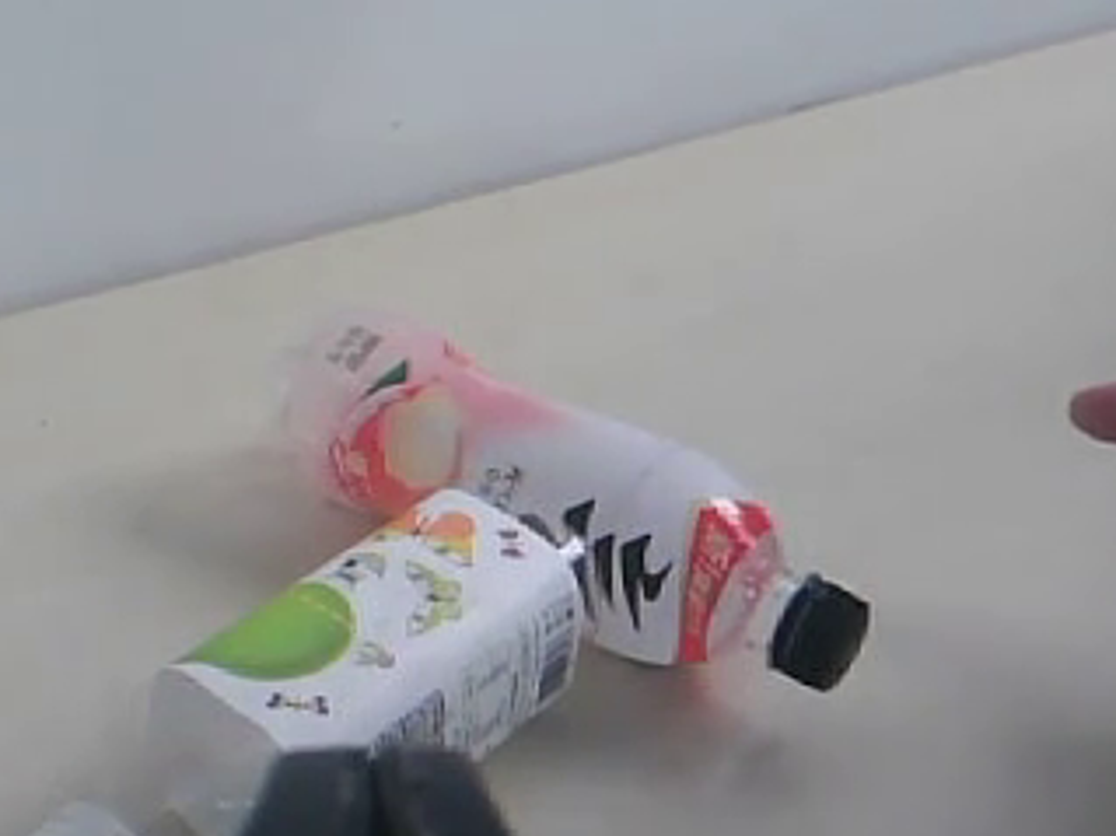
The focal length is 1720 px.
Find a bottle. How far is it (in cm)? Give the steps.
Position in the image: (397, 421)
Edges: (284, 367), (857, 653)
Size in pixels = √((857 − 284)² + (653 − 367)²) = 640 px
Actual size ≈ 20.4 cm
Depth = focal length × actual size / size in pixels = 1720 × 20.4 / 640 = 54.8 cm
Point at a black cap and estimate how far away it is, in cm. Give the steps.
Position in the image: (823, 617)
Edges: (796, 680), (841, 589)
Size in pixels = √((841 − 796)² + (680 − 589)²) = 102 px
Actual size ≈ 2.9 cm
Depth = focal length × actual size / size in pixels = 1720 × 2.9 / 102 = 48.9 cm
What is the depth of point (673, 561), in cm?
49.8
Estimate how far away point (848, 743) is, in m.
0.512
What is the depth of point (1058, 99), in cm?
89.3
